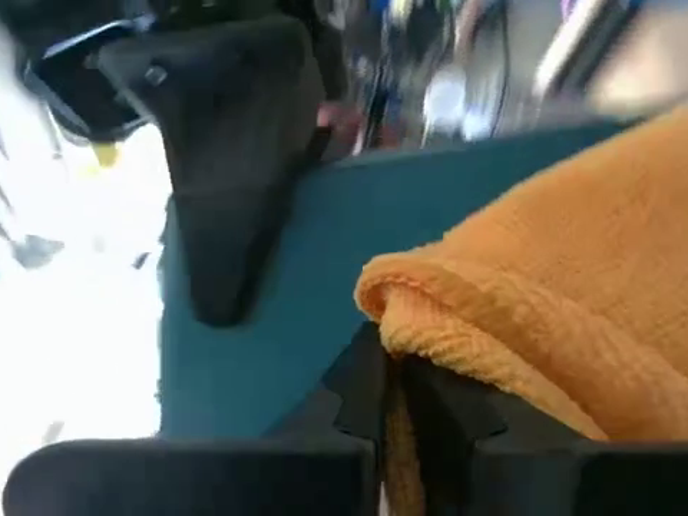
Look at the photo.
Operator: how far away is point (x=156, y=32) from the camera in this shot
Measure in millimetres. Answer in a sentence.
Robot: It's roughly 137 mm from the lens.
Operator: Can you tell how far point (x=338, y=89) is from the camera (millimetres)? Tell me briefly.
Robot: Looks like 164 mm.
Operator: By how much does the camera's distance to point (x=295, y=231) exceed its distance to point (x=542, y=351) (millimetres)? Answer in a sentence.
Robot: Depth difference is 57 mm.
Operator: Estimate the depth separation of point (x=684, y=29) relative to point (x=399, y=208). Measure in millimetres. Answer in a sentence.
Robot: It's 305 mm deeper.
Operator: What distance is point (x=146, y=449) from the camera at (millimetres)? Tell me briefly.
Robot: 35 mm, roughly.
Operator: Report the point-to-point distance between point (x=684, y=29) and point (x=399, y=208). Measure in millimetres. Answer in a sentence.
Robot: The distance is about 485 mm.
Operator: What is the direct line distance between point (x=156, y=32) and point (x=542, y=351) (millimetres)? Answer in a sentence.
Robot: My estimate is 134 mm.
